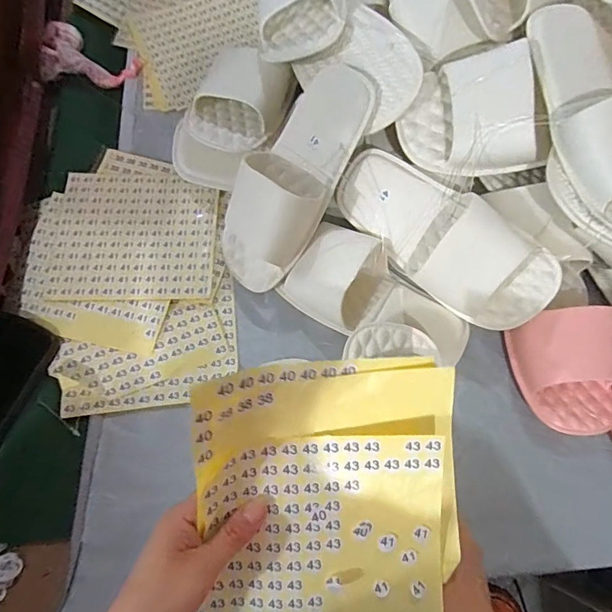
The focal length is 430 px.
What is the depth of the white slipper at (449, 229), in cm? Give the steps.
Edges: (350, 164), (538, 314)
Physical span across the line of sight ≈ 24.6 cm
Apparent span = √((538 - 350)² + (314 - 164)²) = 241 px
Depth = focal length · physical span / apparent span = 430 · 24.6 / 241 = 43.9 cm
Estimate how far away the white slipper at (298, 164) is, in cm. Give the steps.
Edges: (346, 65), (237, 282)
Physical span across the line of sight ≈ 24.0 cm
Apparent span = √((346 - 237)² + (282 - 65)²) = 243 px
Depth = focal length · physical span / apparent span = 430 · 24.0 / 243 = 42.5 cm
